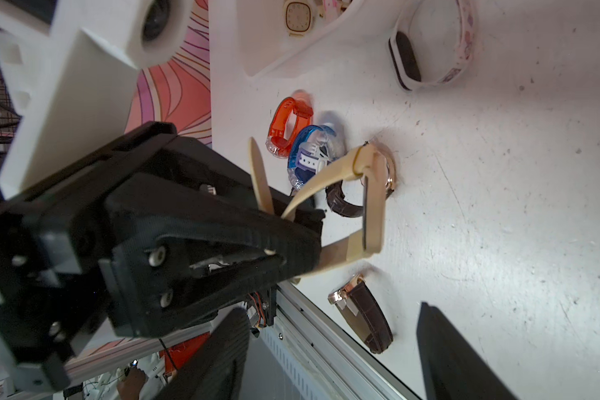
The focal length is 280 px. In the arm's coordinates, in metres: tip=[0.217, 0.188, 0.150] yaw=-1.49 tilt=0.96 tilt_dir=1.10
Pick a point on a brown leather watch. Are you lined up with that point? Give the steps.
Brown leather watch: pixel (354, 299)
Spot straight below the gripper: (507, 242)
Offset right in the picture ≈ -0.117 m
Offset up in the picture ≈ -0.072 m
Picture right, in the arm's axes = (cos(yaw), sin(yaw)) = (cos(-1.49), sin(-1.49)) = (0.081, -0.997)
Picture up, in the arm's axes = (-sin(yaw), cos(yaw)) = (0.997, 0.081)
Move = offset right * picture right + offset up * picture up = -0.117 * (0.081, -0.997) + (-0.072) * (0.997, 0.081) = (-0.081, 0.111) m
Target = tip + move = (0.217, 0.188) + (-0.081, 0.111) = (0.136, 0.299) m
Length of the move = sqrt((-0.081)^2 + 0.111^2) = 0.137 m
Lined up (within 0.02 m)? 0.137 >= 0.02, so no
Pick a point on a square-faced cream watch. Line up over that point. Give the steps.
Square-faced cream watch: pixel (298, 16)
Spot straight below the gripper: (507, 242)
Offset right in the picture ≈ -0.216 m
Offset up in the picture ≈ 0.205 m
Picture right, in the arm's axes = (cos(yaw), sin(yaw)) = (cos(-1.49), sin(-1.49)) = (0.081, -0.997)
Picture up, in the arm's axes = (-sin(yaw), cos(yaw)) = (0.997, 0.081)
Move = offset right * picture right + offset up * picture up = -0.216 * (0.081, -0.997) + 0.205 * (0.997, 0.081) = (0.187, 0.232) m
Target = tip + move = (0.217, 0.188) + (0.187, 0.232) = (0.404, 0.420) m
Length of the move = sqrt(0.187^2 + 0.232^2) = 0.298 m
Lined up to begin with (within 0.02 m)? 0.298 >= 0.02, so no
